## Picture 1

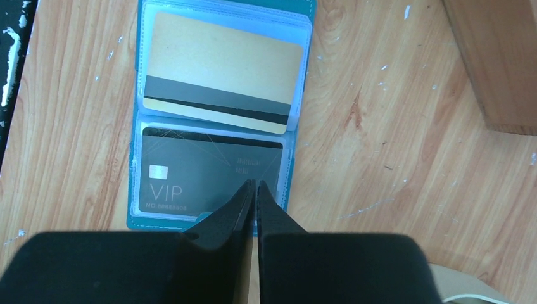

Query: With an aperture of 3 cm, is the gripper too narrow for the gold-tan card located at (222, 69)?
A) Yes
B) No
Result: A)
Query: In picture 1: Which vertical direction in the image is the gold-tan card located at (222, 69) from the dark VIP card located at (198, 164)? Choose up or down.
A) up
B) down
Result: A)
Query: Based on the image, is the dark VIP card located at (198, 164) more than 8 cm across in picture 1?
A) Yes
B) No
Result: B)
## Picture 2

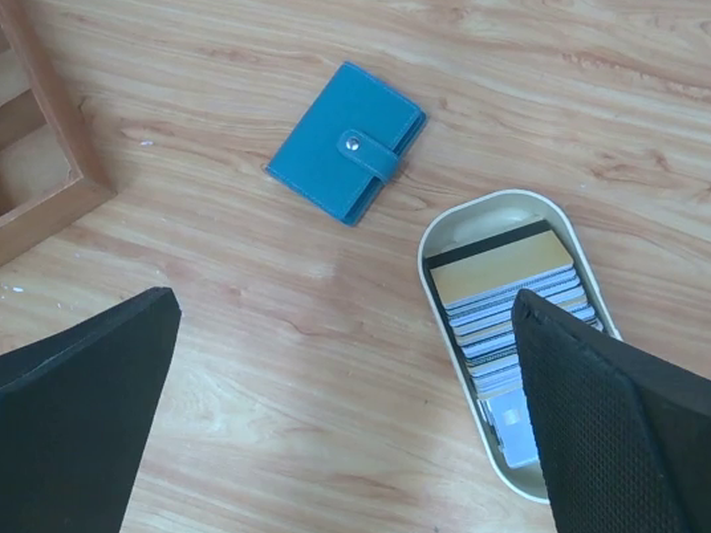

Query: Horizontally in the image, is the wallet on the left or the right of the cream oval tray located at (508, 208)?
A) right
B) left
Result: B)
